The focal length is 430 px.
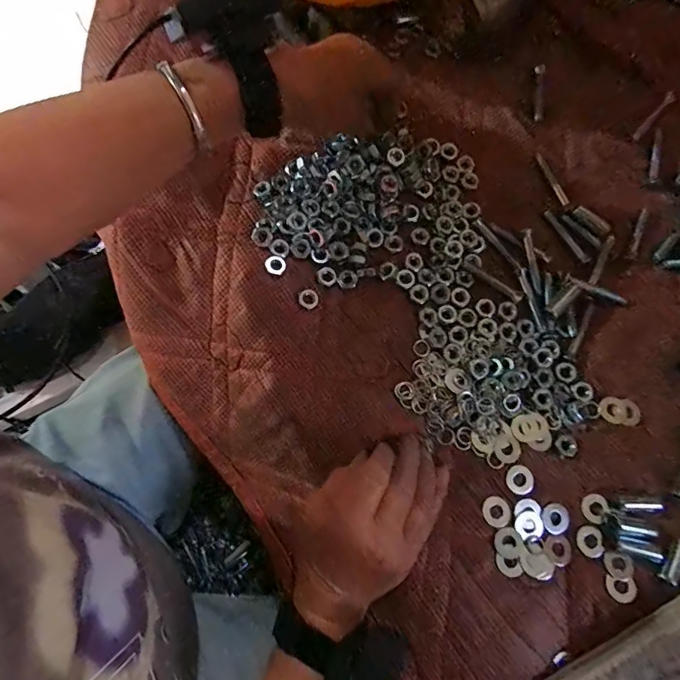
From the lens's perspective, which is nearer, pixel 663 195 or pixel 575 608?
pixel 575 608

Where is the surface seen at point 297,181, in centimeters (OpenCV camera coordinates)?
(-3.7, -13.5, 36.6)

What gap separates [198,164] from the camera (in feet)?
1.207

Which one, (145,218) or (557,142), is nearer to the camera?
(145,218)

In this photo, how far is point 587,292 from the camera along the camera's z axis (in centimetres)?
35.6

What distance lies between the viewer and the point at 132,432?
40.3cm

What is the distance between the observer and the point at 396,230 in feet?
1.222

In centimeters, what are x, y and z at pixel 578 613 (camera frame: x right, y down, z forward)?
(16.8, 19.3, 30.4)

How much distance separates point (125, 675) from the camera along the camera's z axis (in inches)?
9.50

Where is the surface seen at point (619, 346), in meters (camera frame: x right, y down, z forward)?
(0.231, 0.006, 0.356)

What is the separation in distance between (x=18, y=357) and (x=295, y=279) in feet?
1.393

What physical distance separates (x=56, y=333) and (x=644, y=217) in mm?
674

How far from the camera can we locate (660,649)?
11.34 inches

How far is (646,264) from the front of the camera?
37.1 cm

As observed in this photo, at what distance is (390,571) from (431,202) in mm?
295

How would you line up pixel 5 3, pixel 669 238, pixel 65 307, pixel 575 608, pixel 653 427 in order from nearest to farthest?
pixel 575 608 < pixel 653 427 < pixel 669 238 < pixel 65 307 < pixel 5 3

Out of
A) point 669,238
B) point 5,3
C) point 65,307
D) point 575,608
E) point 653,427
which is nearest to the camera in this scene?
point 575,608

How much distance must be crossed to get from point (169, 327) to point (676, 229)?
17.84 inches

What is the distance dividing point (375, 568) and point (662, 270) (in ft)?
1.128

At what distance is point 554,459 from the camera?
334 mm

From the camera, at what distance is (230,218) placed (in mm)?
369

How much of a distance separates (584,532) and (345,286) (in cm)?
26.5
